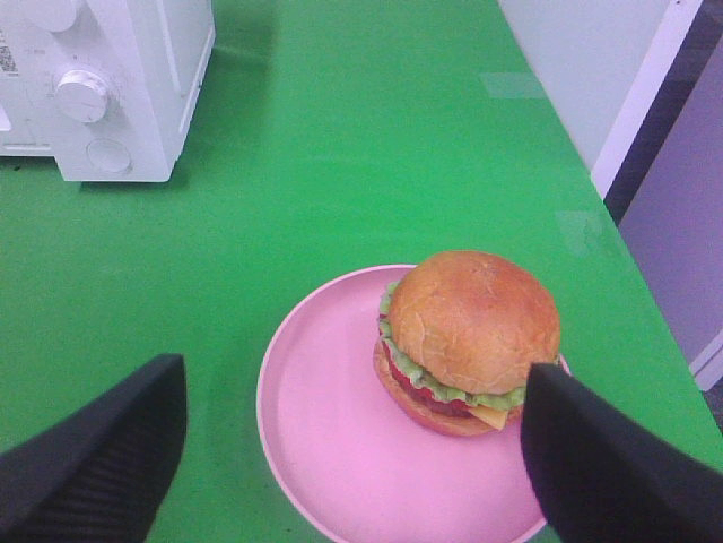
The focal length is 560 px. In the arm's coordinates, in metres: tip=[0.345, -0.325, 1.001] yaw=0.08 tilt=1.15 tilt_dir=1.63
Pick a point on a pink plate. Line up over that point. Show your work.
Pink plate: pixel (340, 454)
Going straight down, the gripper lands: below the picture
Error right in the picture: about 0.004 m
Error up in the picture: about 0.101 m
Picture right, in the arm's axes = (cos(yaw), sin(yaw)) = (cos(0.08), sin(0.08)) = (0.997, 0.080)
Picture up, in the arm's axes = (-sin(yaw), cos(yaw)) = (-0.080, 0.997)
Move = error right * picture right + error up * picture up = 0.004 * (0.997, 0.080) + 0.101 * (-0.080, 0.997) = (-0.004, 0.101) m
New position = tip + move = (0.345, -0.325) + (-0.004, 0.101) = (0.341, -0.224) m
Distance to move = sqrt((-0.004)^2 + 0.101^2) = 0.101 m
Lined up before moving (within 0.02 m)? 0.101 >= 0.02, so no
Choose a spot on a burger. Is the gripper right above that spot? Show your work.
Burger: pixel (469, 341)
Going straight down, the gripper lands: below the picture
Error right in the picture: about 0.074 m
Error up in the picture: about 0.129 m
Picture right, in the arm's axes = (cos(yaw), sin(yaw)) = (cos(0.08), sin(0.08)) = (0.997, 0.080)
Picture up, in the arm's axes = (-sin(yaw), cos(yaw)) = (-0.080, 0.997)
Move = error right * picture right + error up * picture up = 0.074 * (0.997, 0.080) + 0.129 * (-0.080, 0.997) = (0.063, 0.135) m
New position = tip + move = (0.345, -0.325) + (0.063, 0.135) = (0.408, -0.190) m
Distance to move = sqrt(0.063^2 + 0.135^2) = 0.149 m
Lined up (within 0.02 m)? 0.149 >= 0.02, so no
